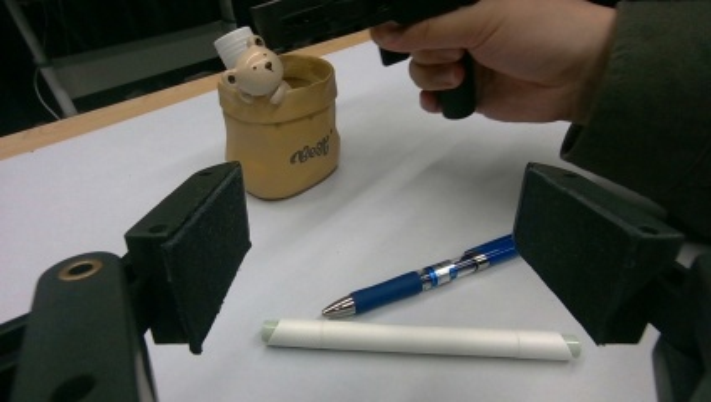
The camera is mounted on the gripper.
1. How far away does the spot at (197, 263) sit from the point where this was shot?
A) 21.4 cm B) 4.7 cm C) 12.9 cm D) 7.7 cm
D
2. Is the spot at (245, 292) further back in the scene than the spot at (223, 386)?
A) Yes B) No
A
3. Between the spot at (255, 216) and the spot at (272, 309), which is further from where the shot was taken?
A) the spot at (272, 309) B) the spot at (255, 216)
B
